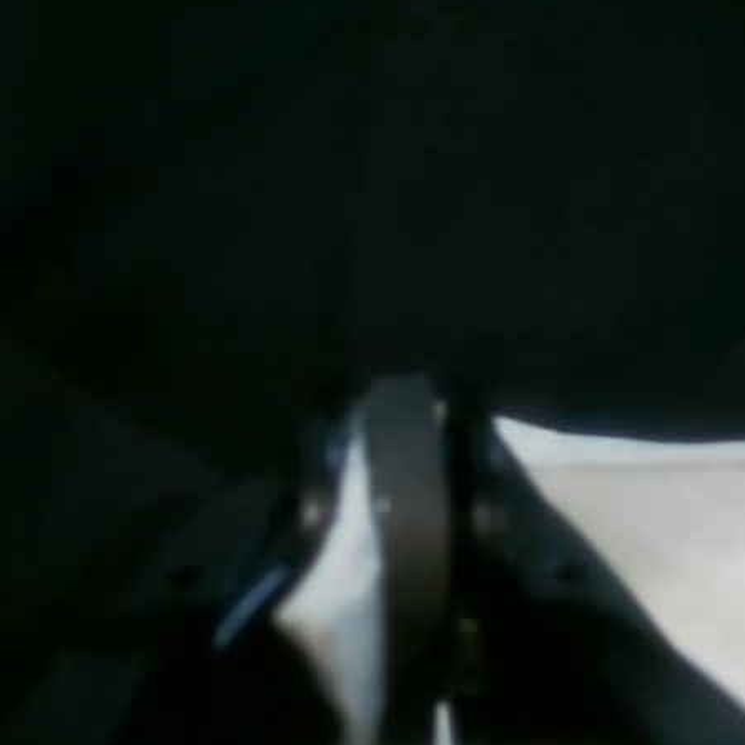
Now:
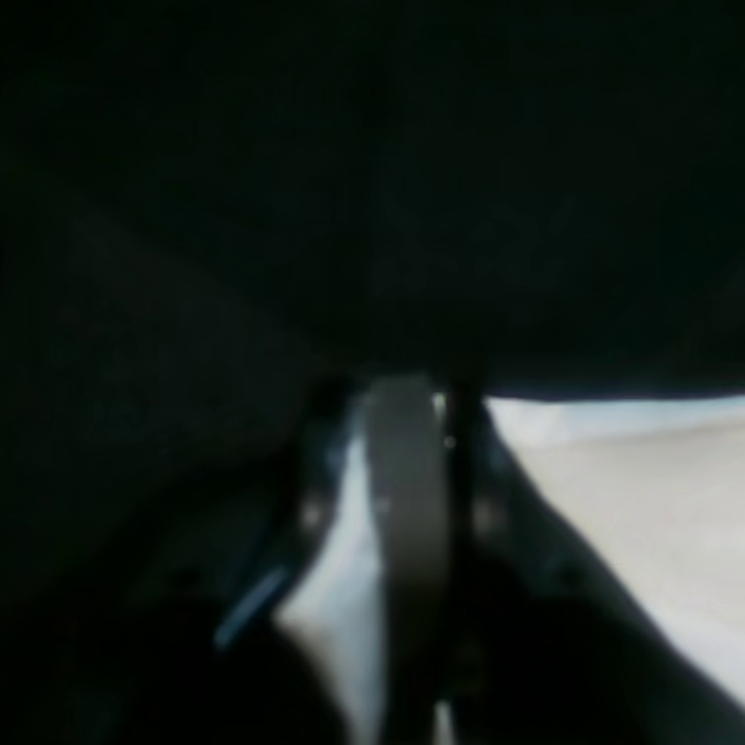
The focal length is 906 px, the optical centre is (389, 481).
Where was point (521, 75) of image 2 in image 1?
[474, 261]
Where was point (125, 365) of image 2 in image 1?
[126, 523]
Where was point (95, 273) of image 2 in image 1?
[100, 442]
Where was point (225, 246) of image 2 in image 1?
[214, 416]
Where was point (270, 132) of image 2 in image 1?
[253, 314]
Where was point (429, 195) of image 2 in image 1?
[394, 368]
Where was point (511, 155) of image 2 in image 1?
[466, 332]
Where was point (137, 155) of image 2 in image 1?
[136, 337]
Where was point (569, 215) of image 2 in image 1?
[518, 384]
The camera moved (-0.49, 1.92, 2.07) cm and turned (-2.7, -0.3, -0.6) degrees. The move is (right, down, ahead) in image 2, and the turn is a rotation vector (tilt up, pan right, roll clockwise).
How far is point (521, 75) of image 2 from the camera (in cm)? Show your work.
Same point in image 1: (474, 261)
Lens distortion: small
With the camera's turn undone = (474, 261) rotated by (2.7, 0.3, 0.6) degrees = (482, 216)
Shift in y = 216 - 75 = 141 px
Pixels from centre = 216 - 481 = -265 px
Depth = (focal length · move down - pixels from centre · move ahead) / shift = (906 · 1.92 - (-265) · 2.07) / 141 = (1739.52 - (-548.55)) / 141 = 2288.07 / 141 = 16.2 cm
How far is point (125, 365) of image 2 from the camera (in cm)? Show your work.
Same point in image 1: (126, 523)
Lens distortion: small
With the camera's turn undone = (126, 523) rotated by (2.7, 0.3, 0.6) degrees = (131, 478)
Shift in y = 478 - 365 = 113 px
Pixels from centre = 478 - 481 = -3 px
Depth = (focal length · move down - pixels from centre · move ahead) / shift = (906 · 1.92 - (-3) · 2.07) / 113 = (1739.52 - (-6.21)) / 113 = 1745.73 / 113 = 15.4 cm
